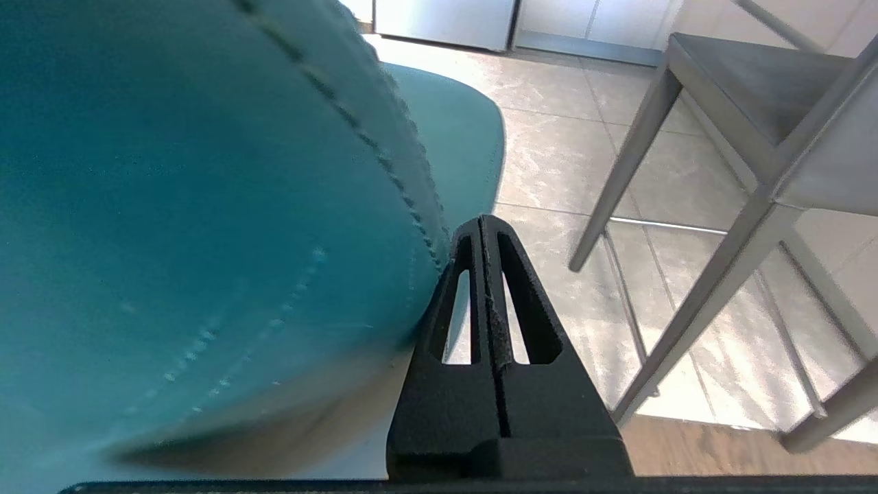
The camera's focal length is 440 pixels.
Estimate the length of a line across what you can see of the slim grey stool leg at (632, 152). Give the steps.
True size ~ 51.1 cm
Edges: (575, 270), (672, 73)
Size in pixels = sqrt((672 - 575)**2 + (270 - 73)**2) = 220 px
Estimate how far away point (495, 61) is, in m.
2.063
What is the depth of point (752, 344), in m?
1.053
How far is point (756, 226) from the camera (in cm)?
54.0
